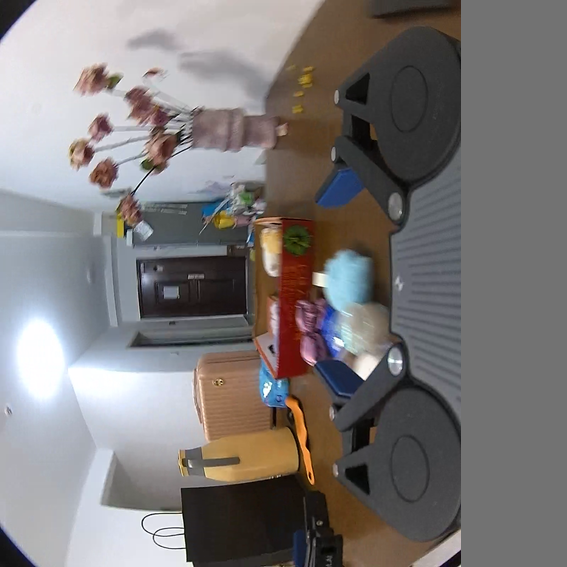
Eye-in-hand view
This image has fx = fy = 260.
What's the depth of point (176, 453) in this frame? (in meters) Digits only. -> 2.97
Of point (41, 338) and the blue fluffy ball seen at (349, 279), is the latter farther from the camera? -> No
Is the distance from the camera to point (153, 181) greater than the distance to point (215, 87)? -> Yes
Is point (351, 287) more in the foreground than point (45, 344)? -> Yes
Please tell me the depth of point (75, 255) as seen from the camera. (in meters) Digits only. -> 3.03
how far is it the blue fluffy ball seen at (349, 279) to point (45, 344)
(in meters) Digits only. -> 3.09
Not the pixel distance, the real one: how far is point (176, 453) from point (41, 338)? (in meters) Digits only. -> 2.31
